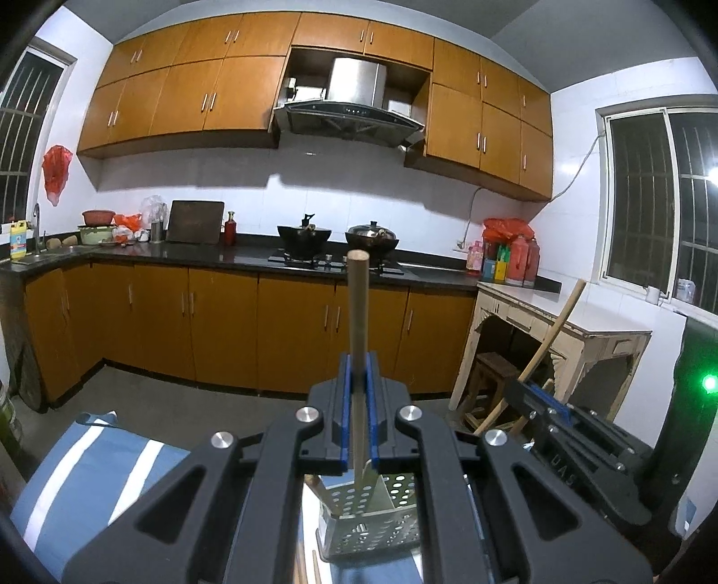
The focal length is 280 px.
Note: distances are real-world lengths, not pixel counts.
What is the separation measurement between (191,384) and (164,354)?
0.242m

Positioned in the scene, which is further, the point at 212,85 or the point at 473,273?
the point at 473,273

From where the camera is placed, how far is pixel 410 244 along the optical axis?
6.244 feet

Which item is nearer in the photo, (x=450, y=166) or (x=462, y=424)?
(x=462, y=424)

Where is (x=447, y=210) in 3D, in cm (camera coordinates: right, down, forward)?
(65.3, -60.6, 189.1)

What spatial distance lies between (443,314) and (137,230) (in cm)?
211.5

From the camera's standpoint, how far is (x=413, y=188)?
1.818 m

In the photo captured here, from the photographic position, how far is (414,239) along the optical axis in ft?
6.231

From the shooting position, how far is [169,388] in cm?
125.4

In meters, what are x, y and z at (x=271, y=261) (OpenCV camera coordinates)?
(-0.437, -0.158, 1.333)

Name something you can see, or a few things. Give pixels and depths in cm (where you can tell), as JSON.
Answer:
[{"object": "wooden chopstick", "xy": [357, 306]}, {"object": "perforated metal utensil holder", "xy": [372, 516], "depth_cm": 17.3}]

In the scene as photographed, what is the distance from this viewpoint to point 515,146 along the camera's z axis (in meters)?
1.483

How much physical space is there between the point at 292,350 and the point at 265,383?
0.893ft

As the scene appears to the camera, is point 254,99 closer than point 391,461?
No

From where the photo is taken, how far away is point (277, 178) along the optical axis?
1.659 m

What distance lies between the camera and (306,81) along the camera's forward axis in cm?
149.5

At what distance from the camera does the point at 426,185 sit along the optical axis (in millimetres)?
1828

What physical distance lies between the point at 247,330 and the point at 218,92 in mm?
1385
